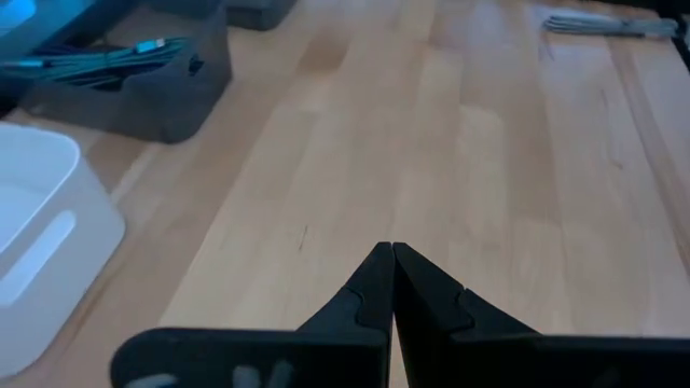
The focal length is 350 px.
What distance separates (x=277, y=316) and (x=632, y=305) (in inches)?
10.68

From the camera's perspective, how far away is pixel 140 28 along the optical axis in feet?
1.44

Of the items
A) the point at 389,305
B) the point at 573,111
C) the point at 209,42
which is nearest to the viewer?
the point at 389,305

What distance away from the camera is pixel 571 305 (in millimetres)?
265

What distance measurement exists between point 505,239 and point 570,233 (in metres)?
0.06

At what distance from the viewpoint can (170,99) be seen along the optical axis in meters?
0.29

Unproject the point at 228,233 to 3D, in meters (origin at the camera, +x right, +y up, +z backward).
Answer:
(-0.097, -0.028, -0.282)

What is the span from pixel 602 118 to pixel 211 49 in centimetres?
43.2

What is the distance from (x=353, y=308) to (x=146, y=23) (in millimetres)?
525

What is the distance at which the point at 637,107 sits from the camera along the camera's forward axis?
41.5cm

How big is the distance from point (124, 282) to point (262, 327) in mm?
108

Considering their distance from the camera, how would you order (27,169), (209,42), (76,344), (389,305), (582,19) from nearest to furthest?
1. (389,305)
2. (76,344)
3. (27,169)
4. (209,42)
5. (582,19)

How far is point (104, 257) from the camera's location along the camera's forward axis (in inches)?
10.06

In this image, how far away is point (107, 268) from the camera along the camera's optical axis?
0.26 metres

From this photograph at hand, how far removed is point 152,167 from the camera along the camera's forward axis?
1.035 feet

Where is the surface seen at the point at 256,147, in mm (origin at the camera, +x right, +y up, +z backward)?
(-89, 50, -339)

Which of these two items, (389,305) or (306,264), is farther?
(306,264)

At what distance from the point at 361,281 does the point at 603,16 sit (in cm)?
65.1

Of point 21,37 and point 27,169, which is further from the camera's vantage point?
point 21,37

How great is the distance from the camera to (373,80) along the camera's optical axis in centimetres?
41.4

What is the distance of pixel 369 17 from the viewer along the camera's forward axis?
19.70 inches

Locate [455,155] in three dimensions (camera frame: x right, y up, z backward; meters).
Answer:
(0.108, 0.043, -0.351)

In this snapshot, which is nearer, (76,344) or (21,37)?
(76,344)
